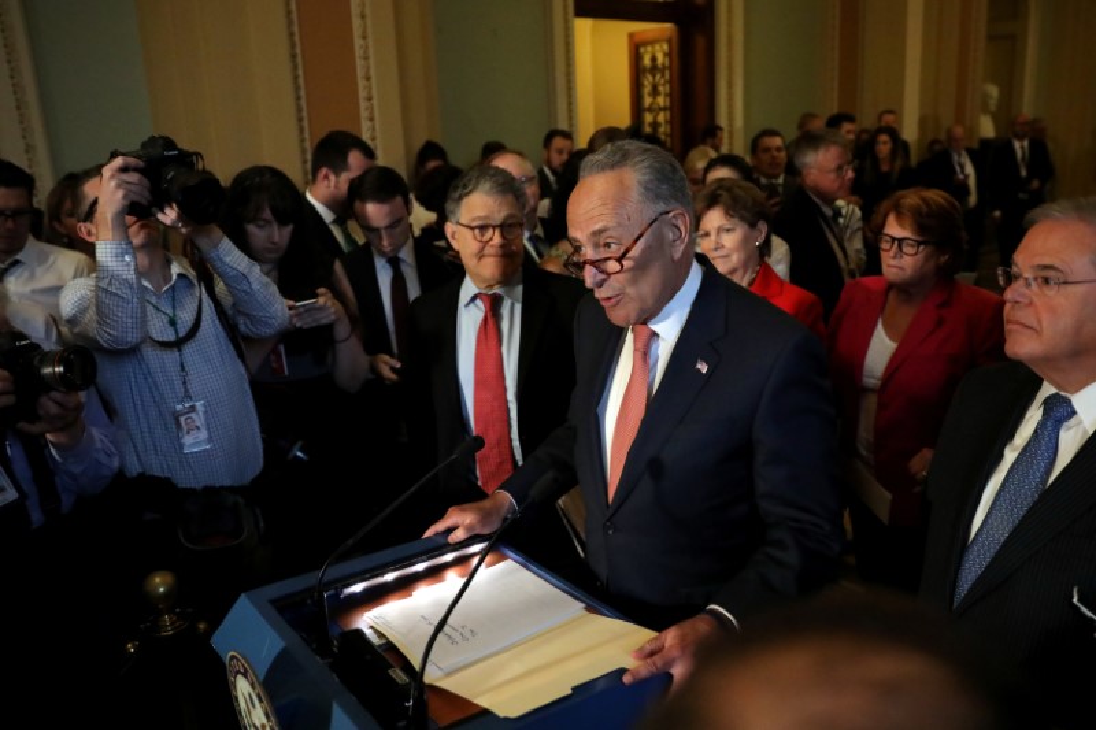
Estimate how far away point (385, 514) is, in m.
1.25
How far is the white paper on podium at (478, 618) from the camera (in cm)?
126.3
